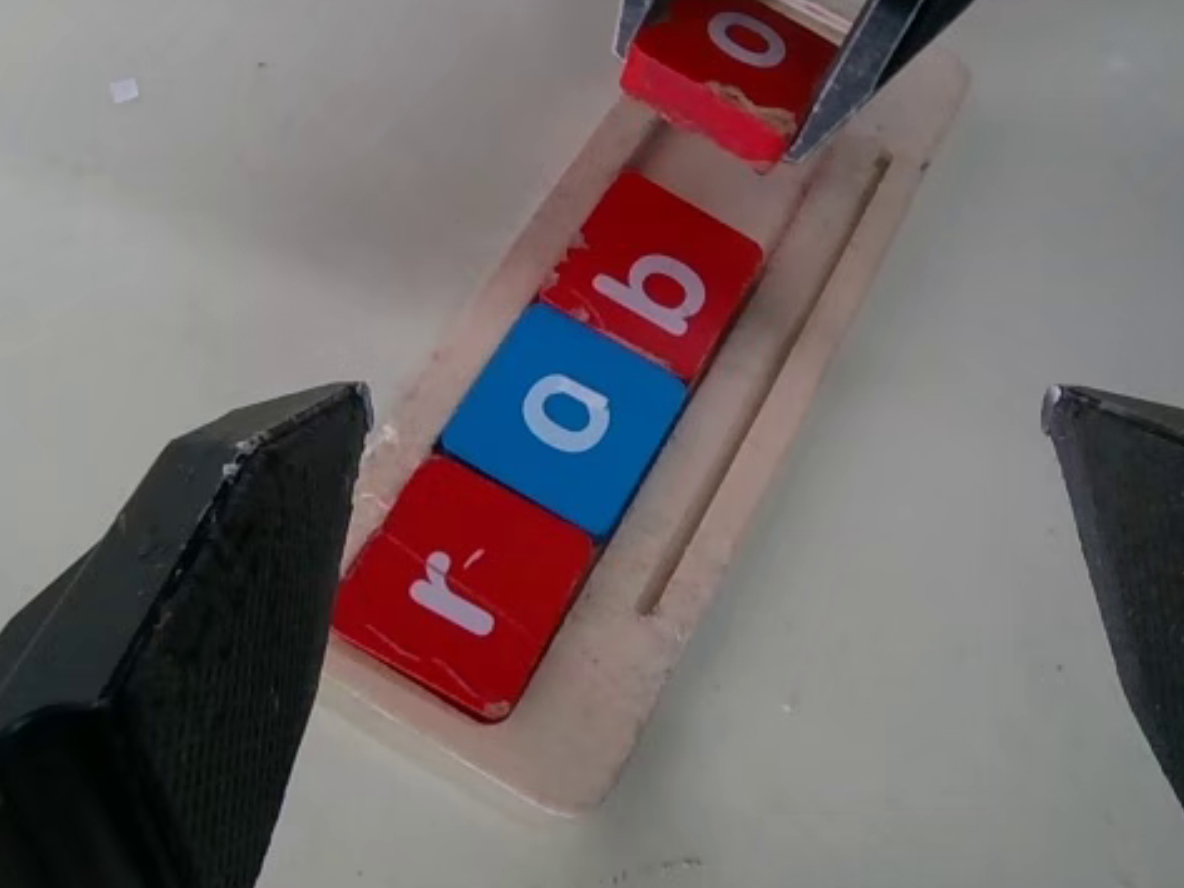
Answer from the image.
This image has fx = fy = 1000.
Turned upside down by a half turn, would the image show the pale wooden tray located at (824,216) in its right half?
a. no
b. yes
a
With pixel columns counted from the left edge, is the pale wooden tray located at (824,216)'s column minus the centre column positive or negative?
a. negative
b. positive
b
